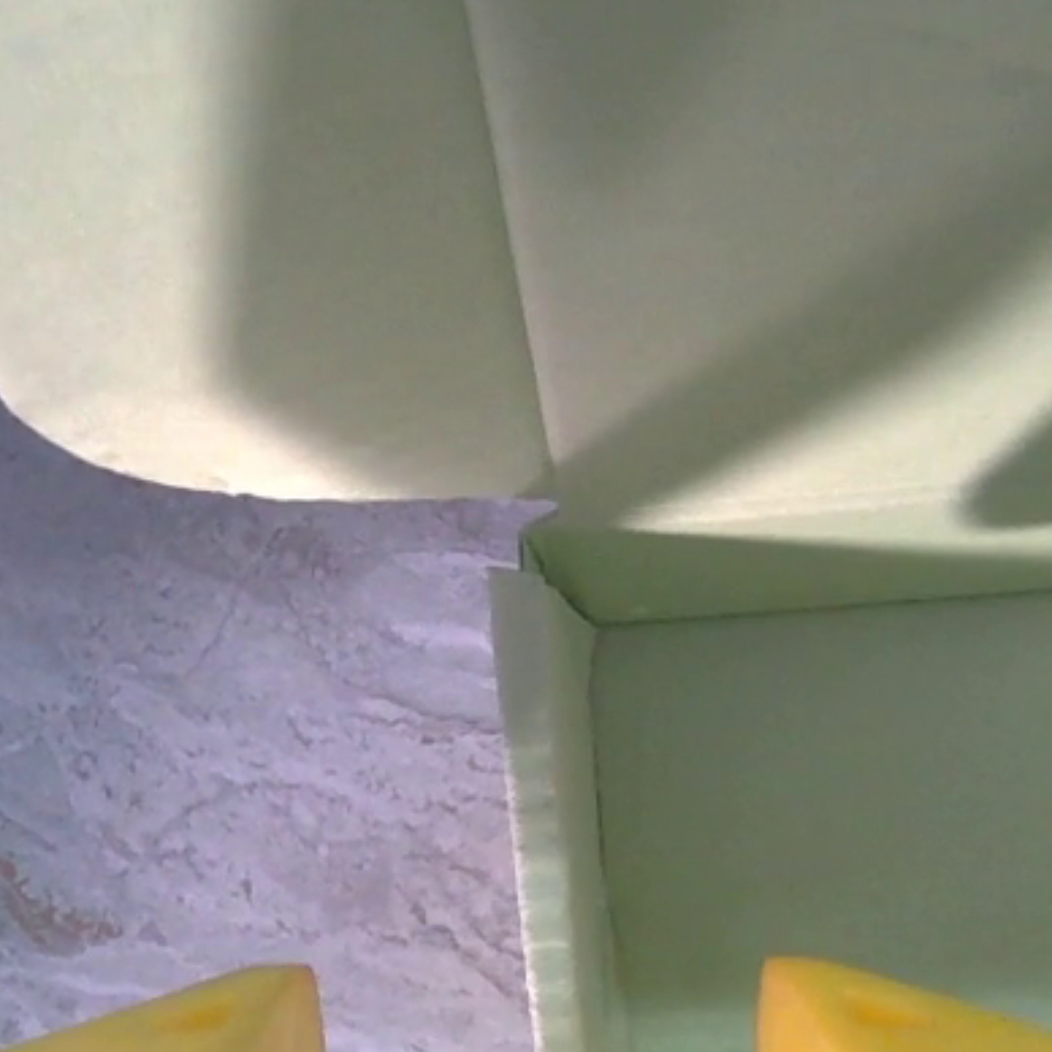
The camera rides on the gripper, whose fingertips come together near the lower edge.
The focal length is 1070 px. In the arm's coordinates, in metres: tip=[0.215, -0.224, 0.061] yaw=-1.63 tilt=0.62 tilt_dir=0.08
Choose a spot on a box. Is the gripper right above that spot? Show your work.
Box: at (1050, 568)
Where the gripper would land: (559, 969)
Error right in the picture ≈ 0.058 m
Error up in the picture ≈ 0.046 m
Picture right, in the arm's axes = (cos(yaw), sin(yaw)) = (cos(-1.63), sin(-1.63)) = (-0.059, -0.998)
Picture up, in the arm's axes = (-sin(yaw), cos(yaw)) = (0.998, -0.059)
Move = error right · picture right + error up · picture up = 0.058 · (-0.059, -0.998) + 0.046 · (0.998, -0.059) = (0.042, -0.061) m
Goal = tip + move = (0.215, -0.224) + (0.042, -0.061) = (0.257, -0.285) m
Distance to move = √(0.042² + (-0.061)²) = 0.074 m
Lined up (within 0.02 m)? 0.074 ≥ 0.02, so no
